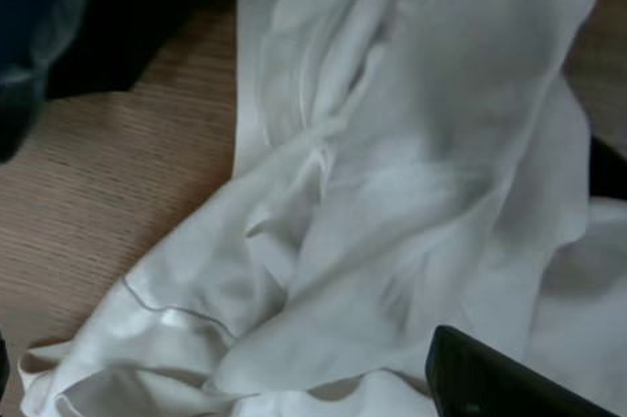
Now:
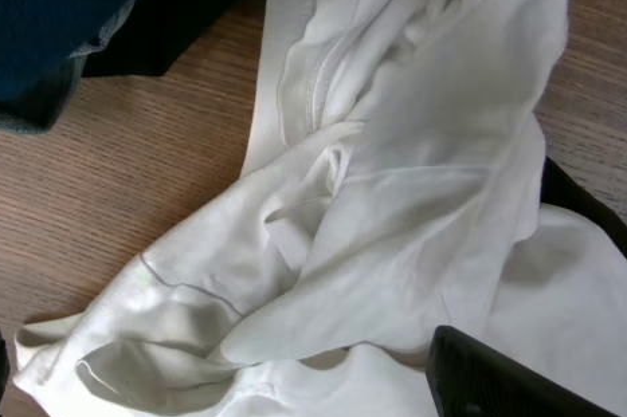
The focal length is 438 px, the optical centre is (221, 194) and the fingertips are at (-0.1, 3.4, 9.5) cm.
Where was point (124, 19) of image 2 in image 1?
[70, 35]
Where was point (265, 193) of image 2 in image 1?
[248, 204]
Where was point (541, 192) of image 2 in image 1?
[590, 182]
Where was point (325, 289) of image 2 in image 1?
[314, 313]
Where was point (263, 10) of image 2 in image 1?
[235, 1]
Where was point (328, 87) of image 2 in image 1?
[316, 78]
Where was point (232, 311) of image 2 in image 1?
[227, 335]
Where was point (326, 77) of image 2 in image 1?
[313, 66]
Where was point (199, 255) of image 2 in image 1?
[183, 275]
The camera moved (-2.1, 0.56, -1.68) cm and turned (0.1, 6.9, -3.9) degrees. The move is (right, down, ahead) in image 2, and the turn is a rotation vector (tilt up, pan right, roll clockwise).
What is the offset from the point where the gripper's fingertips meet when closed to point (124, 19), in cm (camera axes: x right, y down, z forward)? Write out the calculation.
Match in image 1: (70, 35)
Lens distortion: small
Without the rotation = (70, 35) rotated by (-0.1, -6.9, 3.9) degrees = (20, 16)
Parallax in x = 20 - 124 = -104 px
Pixels from centre = 20 - 221 = -201 px
Depth = (focal length * move right - pixels from centre * move ahead) / parallax = (438 * (-2.1) - (-201) * (-1.68)) / (-104) = (-919.8 - 337.68) / (-104) = -1257.48 / (-104) = 12.1 cm
Right of the camera = (x - centre x) * depth / focal length = (124 - 221) * 12.1 / 438 = -2.7 cm
Down from the camera = (y - centre y) * depth / focal length = (19 - 194) * 12.1 / 438 = -4.8 cm
Offset = (right, down, depth) - fingertips = (-2.7, -4.8, 12.1) - (-0.1, 3.4, 9.5) = (-2.6, -8.2, 2.6) cm
Between the fingers? no
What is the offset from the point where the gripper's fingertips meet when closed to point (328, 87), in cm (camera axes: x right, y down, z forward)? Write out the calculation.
Match in image 1: (316, 78)
Lens distortion: small
Without the rotation = (316, 78) rotated by (-0.1, -6.9, 3.9) degrees = (269, 86)
Parallax in x = 269 - 328 = -59 px
Pixels from centre = 269 - 221 = 48 px
Depth = (focal length * move right - pixels from centre * move ahead) / parallax = (438 * (-2.1) - 48 * (-1.68)) / (-59) = (-919.8 - (-80.64)) / (-59) = -839.16 / (-59) = 14.2 cm
Right of the camera = (x - centre x) * depth / focal length = (328 - 221) * 14.2 / 438 = 3.5 cm
Down from the camera = (y - centre y) * depth / focal length = (87 - 194) * 14.2 / 438 = -3.5 cm
Offset = (right, down, depth) - fingertips = (3.5, -3.5, 14.2) - (-0.1, 3.4, 9.5) = (3.6, -6.9, 4.7) cm
Between the fingers? no
